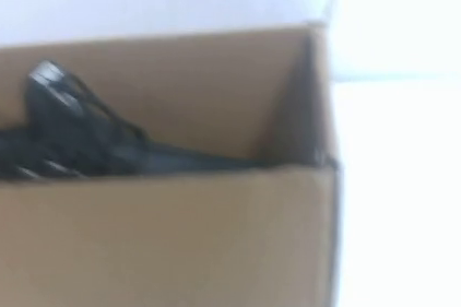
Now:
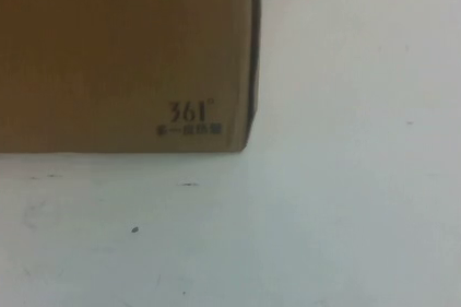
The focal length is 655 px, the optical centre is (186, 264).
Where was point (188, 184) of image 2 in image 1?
out of view
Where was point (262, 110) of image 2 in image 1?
[336, 303]
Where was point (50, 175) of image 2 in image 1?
out of view
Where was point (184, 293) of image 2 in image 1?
out of view
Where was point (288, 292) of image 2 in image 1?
out of view
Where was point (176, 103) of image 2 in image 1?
out of view
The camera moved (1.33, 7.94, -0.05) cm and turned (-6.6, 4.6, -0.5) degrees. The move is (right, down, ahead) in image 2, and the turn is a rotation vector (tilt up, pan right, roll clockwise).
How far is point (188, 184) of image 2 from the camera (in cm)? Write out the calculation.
Same point in image 1: out of view, so can't triangulate
Depth by eye ≈ 38.5 cm
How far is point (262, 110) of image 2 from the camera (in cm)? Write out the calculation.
Same point in image 1: (336, 303)
Lens distortion: small
Corrected for the turn = (336, 303) rotated by (6.6, -4.6, 0.5) degrees = (281, 228)
Parallax in y = 228 - 110 = 118 px
Pixels from centre = 228 - 264 = -36 px
Depth = (focal length · move down - pixels from centre · move ahead) / parallax = (655 · 7.94 - (-36) · (-0.05)) / 118 = (5200.7 - 1.8) / 118 = 5198.9 / 118 = 44.1 cm
